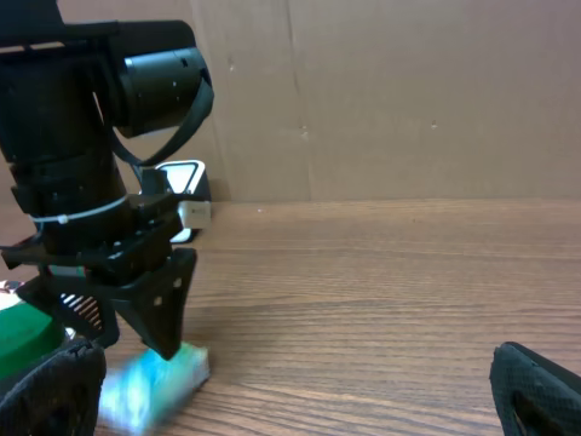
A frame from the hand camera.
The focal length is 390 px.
Input: Please compute the straight-line distance between the point at column 496, row 151 and the point at column 495, row 133. (in centimeters) Number only.
Output: 2.7
Input: Check: the point at column 370, row 225 nearer than 30 cm to camera? True or false?
Output: False.
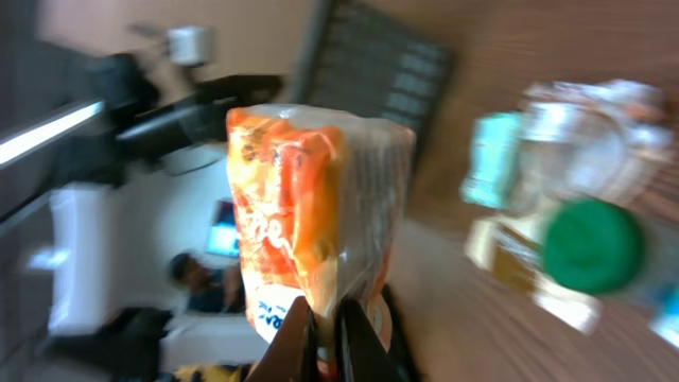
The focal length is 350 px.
Input: Please compute the straight-line distance between the point at column 487, row 31 and the point at column 345, row 302. (in centimeters) Number only.
Output: 63.0
Input: Check: the point at column 467, row 296 nearer than 60 cm to camera? True or false?
Output: True.
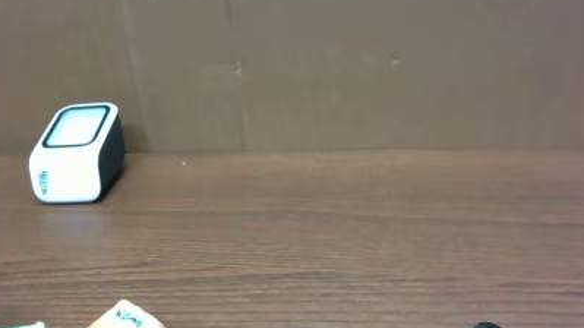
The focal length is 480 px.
Input: Please compute the straight-line distance between the point at column 132, row 208 and the point at column 479, row 68. (in centimeters) Number only.
Output: 42.8
Input: Check: the point at column 381, row 63 nearer than 90 cm to camera? True or false?
Output: True.
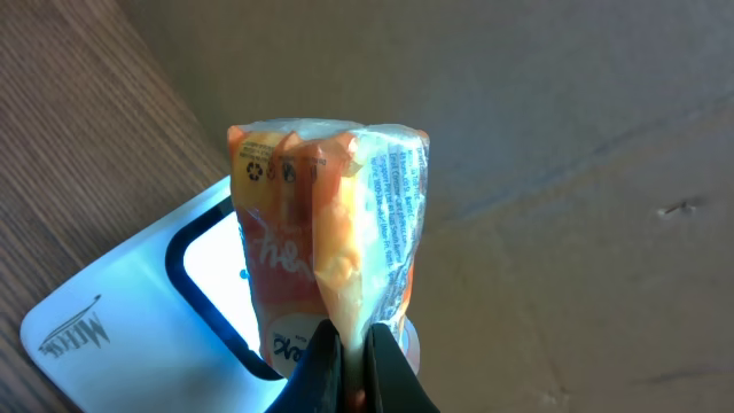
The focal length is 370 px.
Input: Please compute the straight-line distance between the point at column 560, row 164 and the point at column 638, row 152. (in centimeters) Number only.
Output: 3.6
Input: Check: the point at column 119, row 232 nearer than 10 cm to camera? True or false?
Output: False.
